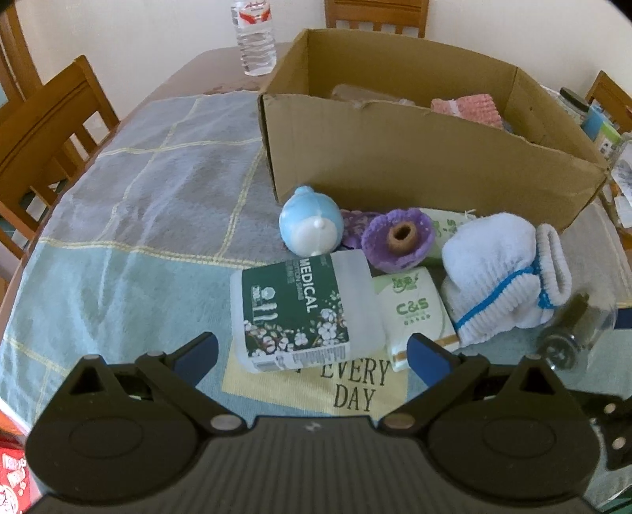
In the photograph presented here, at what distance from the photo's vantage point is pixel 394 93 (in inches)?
12.99

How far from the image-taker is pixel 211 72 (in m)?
0.460

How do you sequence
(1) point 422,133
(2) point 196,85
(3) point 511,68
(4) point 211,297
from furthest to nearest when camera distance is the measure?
(2) point 196,85, (3) point 511,68, (4) point 211,297, (1) point 422,133

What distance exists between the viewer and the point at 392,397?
0.552 ft

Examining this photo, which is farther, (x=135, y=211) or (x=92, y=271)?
(x=135, y=211)

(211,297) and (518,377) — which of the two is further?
(211,297)

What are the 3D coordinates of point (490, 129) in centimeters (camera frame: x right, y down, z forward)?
(11.2, -8.6, 14.6)

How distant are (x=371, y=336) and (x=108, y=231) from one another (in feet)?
0.856

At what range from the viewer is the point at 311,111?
0.165 m

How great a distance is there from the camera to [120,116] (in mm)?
1249

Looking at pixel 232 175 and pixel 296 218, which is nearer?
pixel 296 218

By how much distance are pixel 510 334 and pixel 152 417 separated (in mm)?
229

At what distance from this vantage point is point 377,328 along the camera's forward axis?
0.496 feet

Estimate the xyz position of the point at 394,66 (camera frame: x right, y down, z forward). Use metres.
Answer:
(0.102, -0.249, 0.297)

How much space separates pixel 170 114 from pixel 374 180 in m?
0.342

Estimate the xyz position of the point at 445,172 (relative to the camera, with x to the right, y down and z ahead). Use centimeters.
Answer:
(9.5, -6.6, 18.7)

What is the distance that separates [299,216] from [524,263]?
14.8 cm

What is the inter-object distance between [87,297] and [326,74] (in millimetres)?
369

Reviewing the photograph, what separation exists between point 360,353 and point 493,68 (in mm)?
383

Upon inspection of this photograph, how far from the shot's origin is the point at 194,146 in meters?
0.303

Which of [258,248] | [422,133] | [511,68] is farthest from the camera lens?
[511,68]

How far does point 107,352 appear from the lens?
0.178 meters

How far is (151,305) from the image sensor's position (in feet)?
0.661
